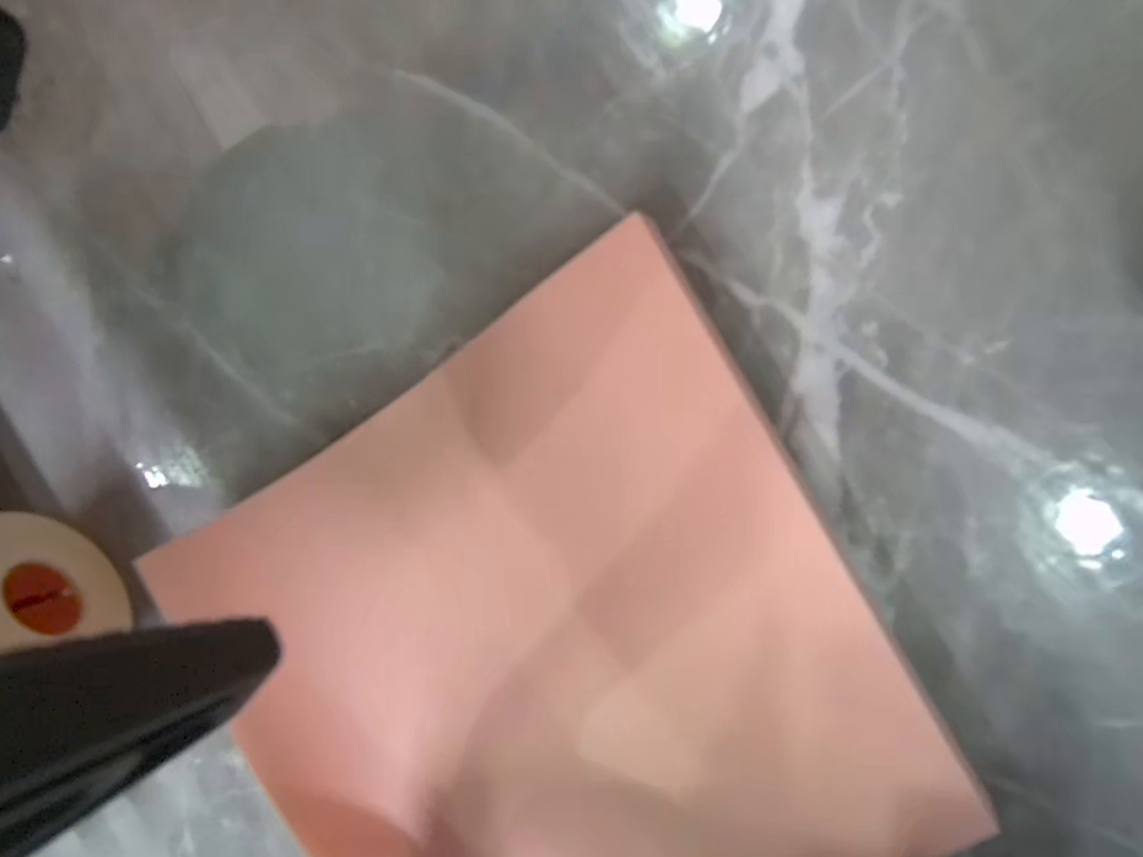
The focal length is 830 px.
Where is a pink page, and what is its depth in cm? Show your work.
Position in the image: (591, 712)
Edge pixels: (291, 827), (819, 520)
Span in pixels = √((819 - 291)² + (827 - 520)²) = 611 px
Physical span ≈ 8.4 cm
Distance from the camera = focal length × physical span / span in pixels = 830 × 8.4 / 611 = 11.4 cm
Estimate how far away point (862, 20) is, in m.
0.097
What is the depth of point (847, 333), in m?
0.099
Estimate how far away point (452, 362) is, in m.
0.108
